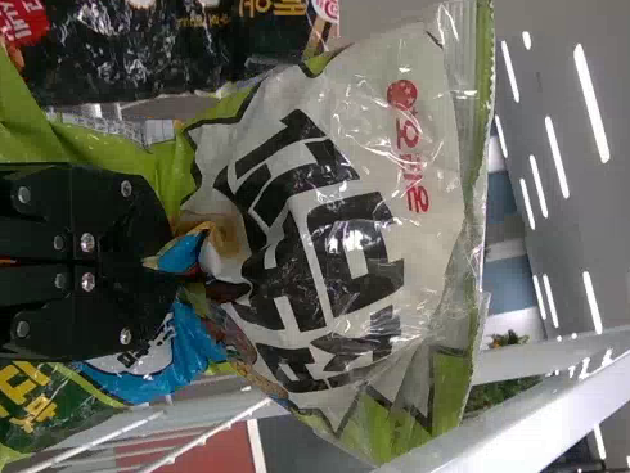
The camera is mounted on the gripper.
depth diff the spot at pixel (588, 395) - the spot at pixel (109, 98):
-5.6 in
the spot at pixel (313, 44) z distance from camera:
10.6 in
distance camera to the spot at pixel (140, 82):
11.1 in
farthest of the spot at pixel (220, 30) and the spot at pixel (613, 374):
the spot at pixel (220, 30)
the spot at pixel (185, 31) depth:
10.9 in
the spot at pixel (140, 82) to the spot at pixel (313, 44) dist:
3.7 in
